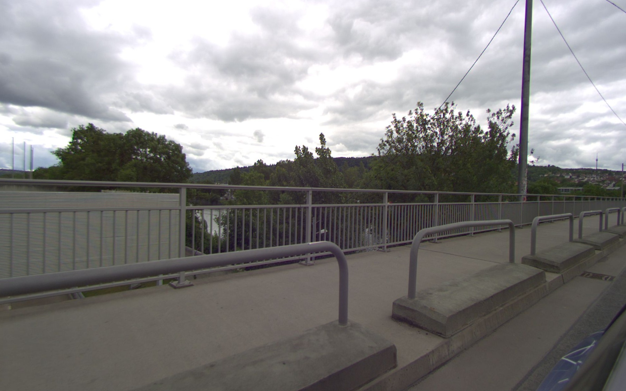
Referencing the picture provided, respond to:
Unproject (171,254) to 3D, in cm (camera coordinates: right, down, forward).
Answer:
(-824, 335, 1927)

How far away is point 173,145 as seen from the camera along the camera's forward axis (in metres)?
42.5

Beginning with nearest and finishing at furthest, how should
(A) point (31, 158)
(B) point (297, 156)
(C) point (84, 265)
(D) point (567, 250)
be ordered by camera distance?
(D) point (567, 250) < (C) point (84, 265) < (B) point (297, 156) < (A) point (31, 158)

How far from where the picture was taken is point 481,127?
1576cm

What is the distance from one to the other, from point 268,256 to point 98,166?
79.0 feet

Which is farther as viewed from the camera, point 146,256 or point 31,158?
point 31,158

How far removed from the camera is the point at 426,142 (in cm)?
1632

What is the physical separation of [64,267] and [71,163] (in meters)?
50.8

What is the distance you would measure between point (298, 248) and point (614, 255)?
642 inches

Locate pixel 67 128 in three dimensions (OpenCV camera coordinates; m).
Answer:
(-43.39, -11.42, 57.84)

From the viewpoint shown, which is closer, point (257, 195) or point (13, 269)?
point (13, 269)

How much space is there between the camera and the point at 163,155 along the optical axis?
145 feet

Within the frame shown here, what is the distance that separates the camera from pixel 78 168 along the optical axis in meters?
47.3

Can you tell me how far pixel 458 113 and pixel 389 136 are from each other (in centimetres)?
363

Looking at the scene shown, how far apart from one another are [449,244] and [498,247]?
1092mm

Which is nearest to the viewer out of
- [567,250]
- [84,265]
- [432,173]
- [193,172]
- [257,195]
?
[567,250]

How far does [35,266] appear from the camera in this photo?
596 inches

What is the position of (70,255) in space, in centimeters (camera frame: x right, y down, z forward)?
(-1188, 282, 1602)

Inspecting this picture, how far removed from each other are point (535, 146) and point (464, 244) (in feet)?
40.1

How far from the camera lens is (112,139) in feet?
132

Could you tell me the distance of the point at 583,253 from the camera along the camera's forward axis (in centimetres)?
703

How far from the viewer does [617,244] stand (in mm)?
9676

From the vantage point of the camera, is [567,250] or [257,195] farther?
[257,195]
